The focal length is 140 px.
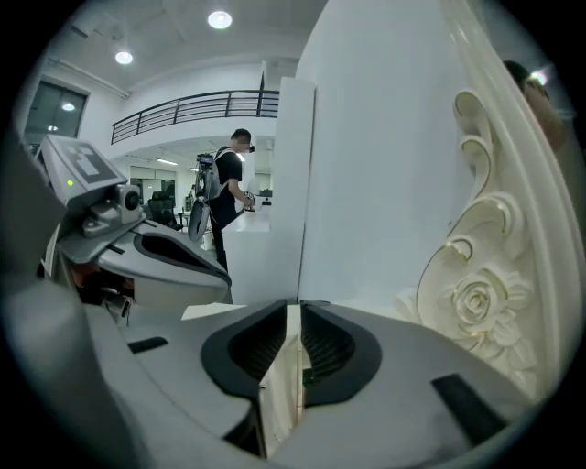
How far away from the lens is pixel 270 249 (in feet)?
3.367

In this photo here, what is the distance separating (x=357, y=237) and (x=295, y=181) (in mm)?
670

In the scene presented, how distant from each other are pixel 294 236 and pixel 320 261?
384 millimetres

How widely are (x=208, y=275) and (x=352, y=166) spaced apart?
0.459m

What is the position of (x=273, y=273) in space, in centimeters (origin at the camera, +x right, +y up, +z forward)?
(-15.7, -33.9, 109.0)

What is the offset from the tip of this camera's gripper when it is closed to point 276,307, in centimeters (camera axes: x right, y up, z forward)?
(-0.4, -0.1, -1.5)

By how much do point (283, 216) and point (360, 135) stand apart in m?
0.711

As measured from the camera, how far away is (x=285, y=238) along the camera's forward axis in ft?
3.340

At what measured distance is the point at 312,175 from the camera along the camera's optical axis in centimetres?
86.0

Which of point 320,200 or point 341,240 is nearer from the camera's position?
point 341,240

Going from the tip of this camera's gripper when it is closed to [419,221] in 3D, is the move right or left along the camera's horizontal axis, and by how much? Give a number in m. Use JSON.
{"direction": "right", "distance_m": 0.215}

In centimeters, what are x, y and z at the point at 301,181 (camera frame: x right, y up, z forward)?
(6.2, 34.3, 91.5)

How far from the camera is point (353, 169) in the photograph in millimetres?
382

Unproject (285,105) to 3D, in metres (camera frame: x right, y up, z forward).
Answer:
(-0.051, 0.862, 0.751)

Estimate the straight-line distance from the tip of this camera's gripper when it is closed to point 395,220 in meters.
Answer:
0.256

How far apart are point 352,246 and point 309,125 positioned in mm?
885

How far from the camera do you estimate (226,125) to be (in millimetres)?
2561

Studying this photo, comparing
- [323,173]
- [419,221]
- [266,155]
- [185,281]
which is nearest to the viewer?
[185,281]

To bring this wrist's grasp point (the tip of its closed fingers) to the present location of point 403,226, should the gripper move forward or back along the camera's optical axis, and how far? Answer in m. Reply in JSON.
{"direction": "forward", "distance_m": 0.108}

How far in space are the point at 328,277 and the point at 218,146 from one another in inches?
168.87

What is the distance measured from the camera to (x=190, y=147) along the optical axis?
10.176 feet

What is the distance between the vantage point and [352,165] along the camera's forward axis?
1.282ft

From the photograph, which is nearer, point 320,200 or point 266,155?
point 320,200

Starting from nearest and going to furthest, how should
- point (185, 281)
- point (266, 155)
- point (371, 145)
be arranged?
point (185, 281)
point (371, 145)
point (266, 155)

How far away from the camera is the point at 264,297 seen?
3.780 ft

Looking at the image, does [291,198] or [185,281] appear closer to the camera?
[185,281]

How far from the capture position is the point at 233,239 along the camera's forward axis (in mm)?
966
